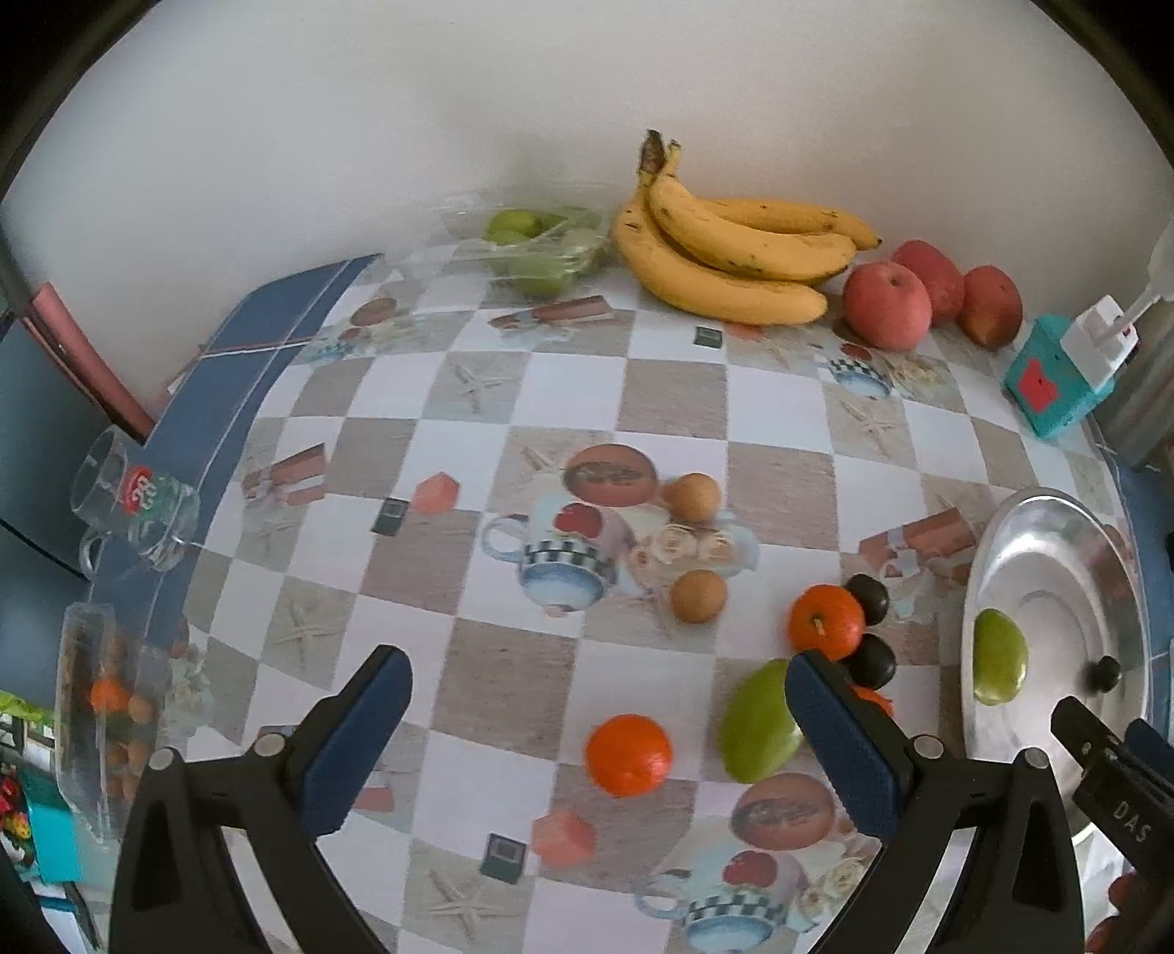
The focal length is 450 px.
(1) What does the small round brown fruit seen at 698,591 measure across?
A: 5.9 cm
B: 2.6 cm
C: 3.9 cm
Solution: B
(2) Which is closer to where the photo was taken from, the small round brown fruit seen at 698,591 or the green fruit seen at 760,733?
A: the small round brown fruit
B: the green fruit
Solution: B
(3) What is the distance between the camera and the orange seen at 629,750?
A: 10.7 cm
B: 16.0 cm
Solution: B
